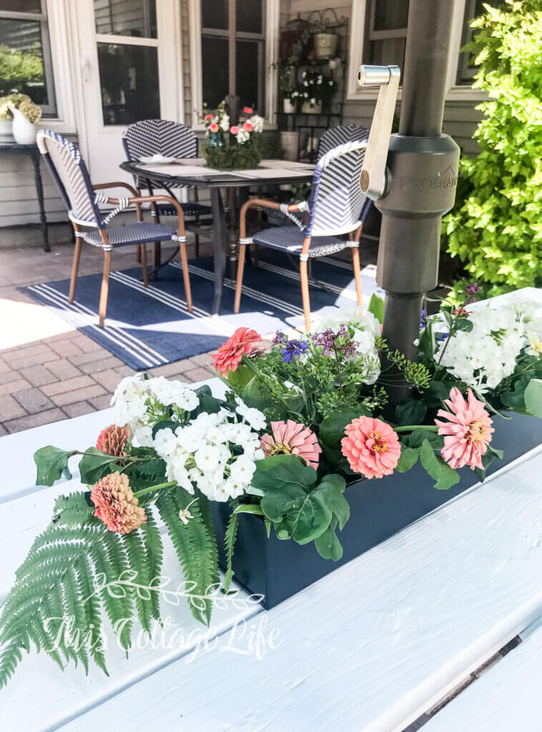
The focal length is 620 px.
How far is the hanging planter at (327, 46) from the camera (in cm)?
596.7
